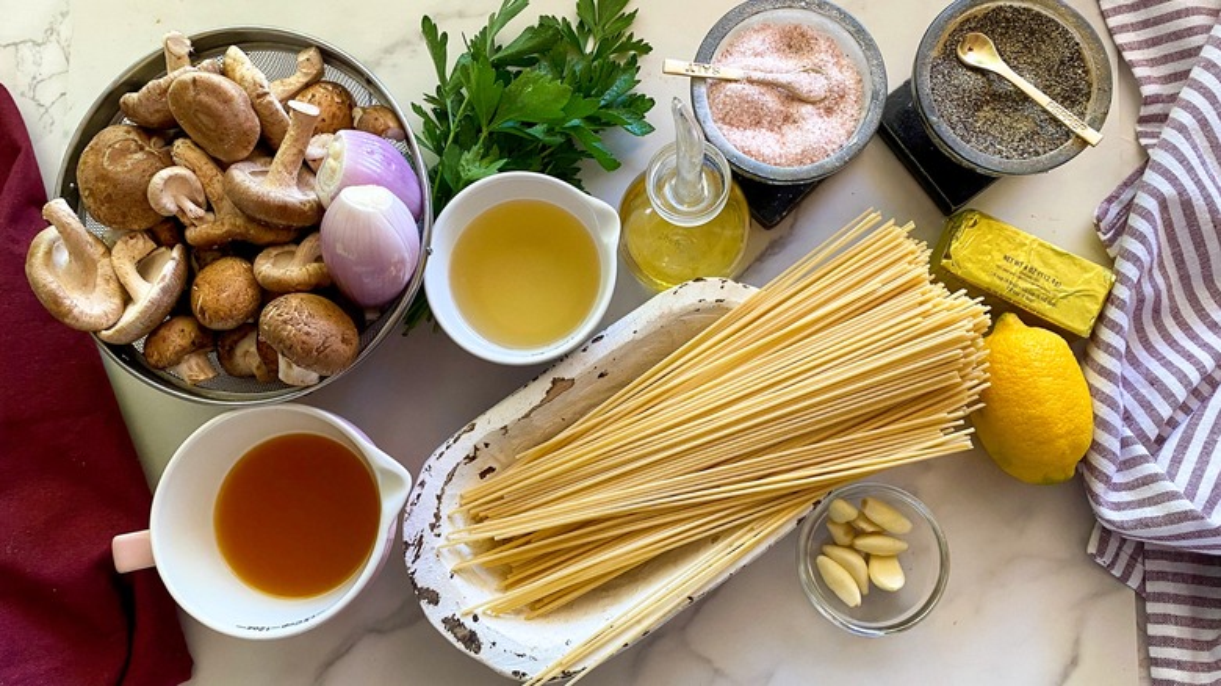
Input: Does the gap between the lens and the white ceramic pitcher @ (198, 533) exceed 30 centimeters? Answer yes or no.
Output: yes
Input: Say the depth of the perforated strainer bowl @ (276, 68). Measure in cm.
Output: about 61 centimeters
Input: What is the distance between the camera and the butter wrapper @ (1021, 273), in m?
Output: about 0.62 meters
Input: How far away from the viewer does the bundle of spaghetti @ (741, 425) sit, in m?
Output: about 0.57 meters
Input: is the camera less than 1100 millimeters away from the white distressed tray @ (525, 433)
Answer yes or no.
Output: yes
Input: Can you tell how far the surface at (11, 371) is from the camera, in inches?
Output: about 24 inches
